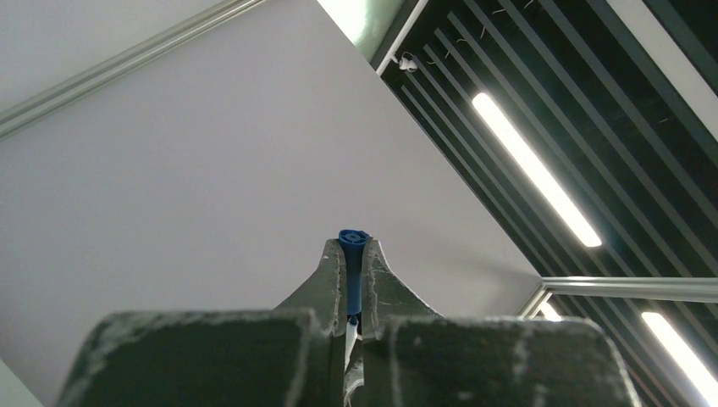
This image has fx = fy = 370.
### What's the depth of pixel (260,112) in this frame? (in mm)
I'd say 802 mm.

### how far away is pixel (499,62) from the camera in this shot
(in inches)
Somewhere near 67.8 in.

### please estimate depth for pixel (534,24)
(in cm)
It's about 151.7 cm away.

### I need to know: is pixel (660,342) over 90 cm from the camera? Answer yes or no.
yes

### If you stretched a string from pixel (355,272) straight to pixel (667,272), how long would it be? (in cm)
The distance is about 227.1 cm.

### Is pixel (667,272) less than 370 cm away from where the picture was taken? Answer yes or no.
yes

